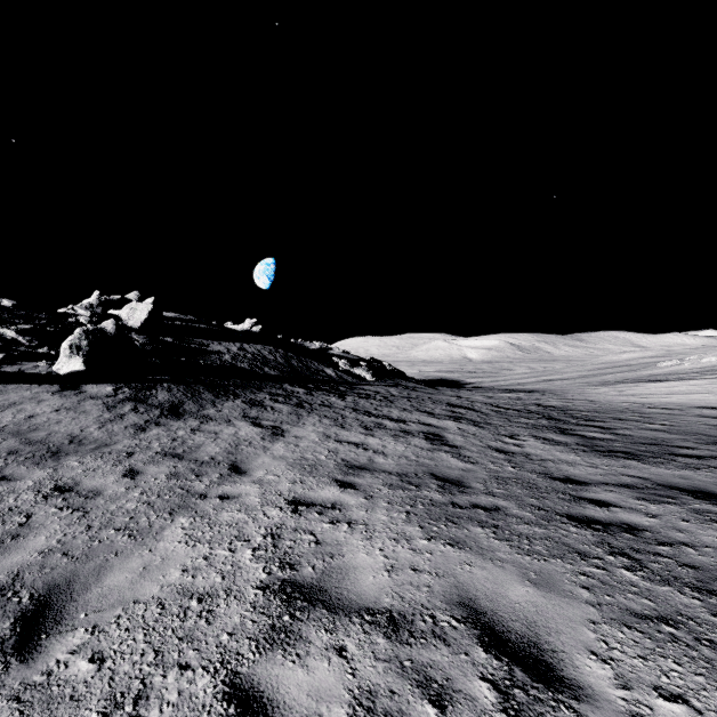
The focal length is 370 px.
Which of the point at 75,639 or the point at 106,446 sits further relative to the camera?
the point at 106,446

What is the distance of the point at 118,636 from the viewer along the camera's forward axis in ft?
10.2

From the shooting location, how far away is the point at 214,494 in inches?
242

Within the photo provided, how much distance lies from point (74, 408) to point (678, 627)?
13.6 meters

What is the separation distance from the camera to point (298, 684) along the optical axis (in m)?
2.59

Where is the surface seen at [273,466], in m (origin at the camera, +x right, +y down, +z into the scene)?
(-1.76, 2.25, 7.55)

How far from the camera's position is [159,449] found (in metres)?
8.51

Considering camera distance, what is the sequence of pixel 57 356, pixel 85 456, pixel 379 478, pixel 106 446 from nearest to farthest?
pixel 379 478, pixel 85 456, pixel 106 446, pixel 57 356

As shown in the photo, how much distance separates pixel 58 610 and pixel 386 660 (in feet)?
10.3

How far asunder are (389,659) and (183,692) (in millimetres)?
1481

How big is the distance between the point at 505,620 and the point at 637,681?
0.89m

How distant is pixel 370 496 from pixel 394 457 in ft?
8.76

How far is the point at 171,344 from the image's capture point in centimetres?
2482

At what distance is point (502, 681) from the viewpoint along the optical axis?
2549mm

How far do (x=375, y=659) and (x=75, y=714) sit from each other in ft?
6.71

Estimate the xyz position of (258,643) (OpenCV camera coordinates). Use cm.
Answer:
(-81, 232, 297)

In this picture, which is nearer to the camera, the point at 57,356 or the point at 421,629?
the point at 421,629

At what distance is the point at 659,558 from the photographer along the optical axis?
13.6 ft

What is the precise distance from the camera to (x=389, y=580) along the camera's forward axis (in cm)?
369

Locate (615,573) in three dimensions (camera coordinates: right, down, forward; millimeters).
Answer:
(2663, 2239, 3806)

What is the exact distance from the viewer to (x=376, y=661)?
9.02 ft

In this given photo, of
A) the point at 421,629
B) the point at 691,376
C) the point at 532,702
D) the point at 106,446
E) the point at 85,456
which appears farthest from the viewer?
the point at 691,376

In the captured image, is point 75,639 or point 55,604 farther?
point 55,604
